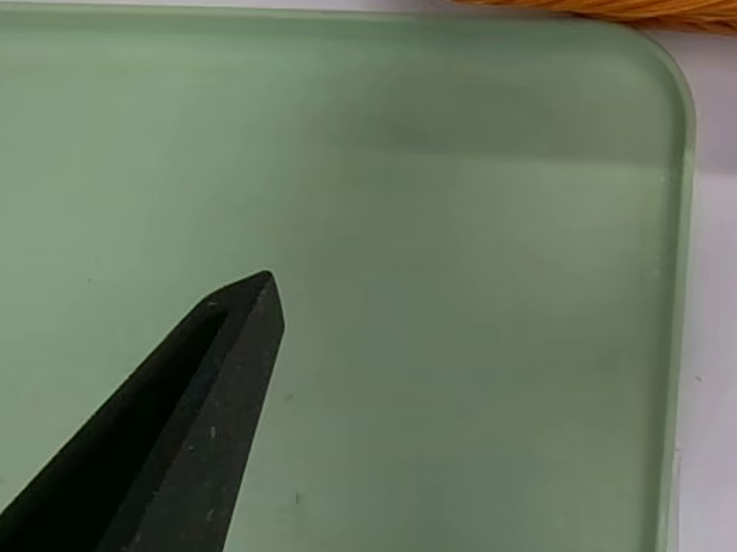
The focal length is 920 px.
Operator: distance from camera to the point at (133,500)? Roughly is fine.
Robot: around 9 centimeters
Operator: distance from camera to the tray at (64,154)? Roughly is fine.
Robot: around 35 centimeters
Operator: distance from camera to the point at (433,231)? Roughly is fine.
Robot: around 30 centimeters
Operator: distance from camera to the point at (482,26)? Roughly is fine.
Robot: around 32 centimeters
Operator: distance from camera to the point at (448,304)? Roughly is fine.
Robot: around 29 centimeters
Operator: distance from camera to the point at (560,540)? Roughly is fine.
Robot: around 26 centimeters
